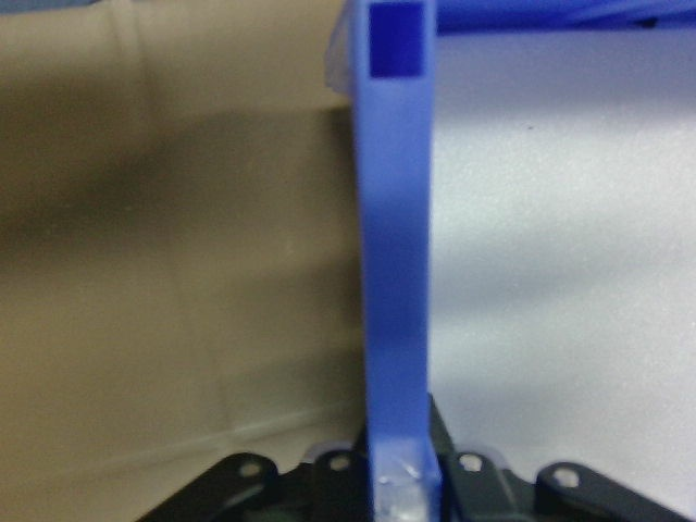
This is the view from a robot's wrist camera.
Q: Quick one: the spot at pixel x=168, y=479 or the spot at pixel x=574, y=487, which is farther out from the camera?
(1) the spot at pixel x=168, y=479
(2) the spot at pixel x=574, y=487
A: (1) the spot at pixel x=168, y=479
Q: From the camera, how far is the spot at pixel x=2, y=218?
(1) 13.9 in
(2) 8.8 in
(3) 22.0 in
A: (2) 8.8 in
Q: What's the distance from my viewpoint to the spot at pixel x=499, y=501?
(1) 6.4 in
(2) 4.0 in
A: (2) 4.0 in
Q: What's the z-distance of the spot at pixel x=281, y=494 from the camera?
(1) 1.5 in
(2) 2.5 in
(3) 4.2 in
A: (3) 4.2 in
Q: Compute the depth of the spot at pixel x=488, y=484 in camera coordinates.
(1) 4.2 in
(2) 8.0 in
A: (1) 4.2 in
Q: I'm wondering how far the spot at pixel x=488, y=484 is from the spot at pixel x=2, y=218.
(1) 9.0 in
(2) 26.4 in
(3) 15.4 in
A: (1) 9.0 in
